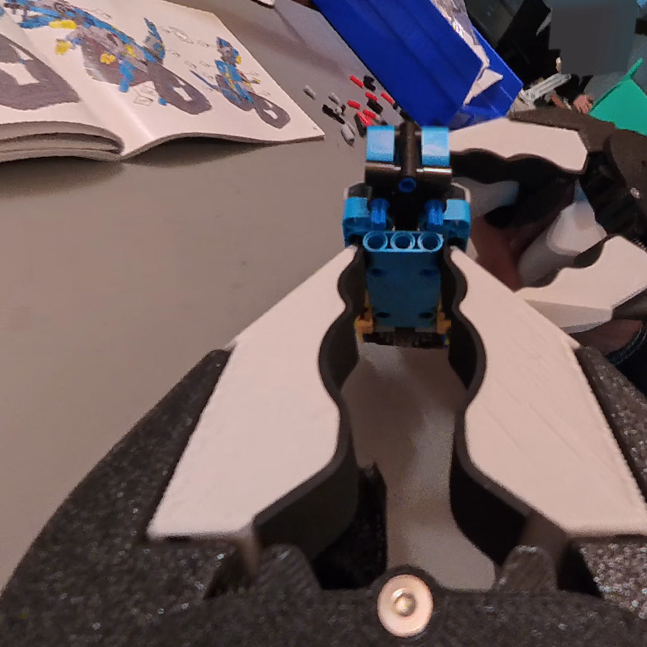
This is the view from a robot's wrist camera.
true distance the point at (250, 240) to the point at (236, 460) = 18.8 cm
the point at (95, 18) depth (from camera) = 25.6 cm
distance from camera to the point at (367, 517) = 19.6 cm
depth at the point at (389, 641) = 5.1 cm
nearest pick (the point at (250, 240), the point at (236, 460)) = the point at (236, 460)
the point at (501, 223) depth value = 22.0 cm
